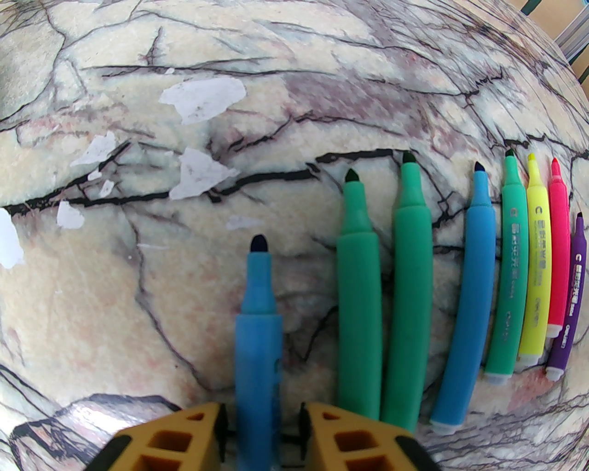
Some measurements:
If the wrist camera were remounted upside down, on which side of the blue pen at x=461, y=373 would the gripper show up in its photos, left or right?
[a] left
[b] right
Answer: [b] right
After swapping the blue pen at x=461, y=373 with the green pen at x=359, y=257, is the green pen at x=359, y=257 on the left or right side of the blue pen at x=461, y=373, as seen by the camera?
[a] left
[b] right
Answer: [b] right
Viewing this photo on a small screen that starts at the top and scrolls down, which of the green pen at x=359, y=257 or the blue pen at x=461, y=373 comes into view first?
[a] the green pen
[b] the blue pen
Answer: [a] the green pen
